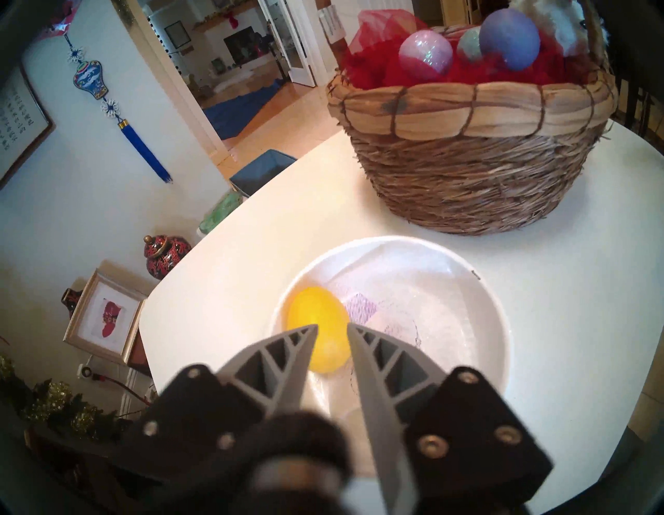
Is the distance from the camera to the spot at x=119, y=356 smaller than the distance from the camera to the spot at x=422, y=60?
nope
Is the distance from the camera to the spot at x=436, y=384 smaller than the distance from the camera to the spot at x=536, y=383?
yep
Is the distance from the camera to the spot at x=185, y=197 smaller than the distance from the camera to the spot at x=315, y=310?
nope
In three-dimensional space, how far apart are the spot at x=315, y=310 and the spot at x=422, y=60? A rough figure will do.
approx 18 cm
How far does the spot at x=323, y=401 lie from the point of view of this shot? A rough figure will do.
Roughly 16 cm.
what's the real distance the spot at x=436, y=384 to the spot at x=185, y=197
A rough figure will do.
My estimate is 143 cm.
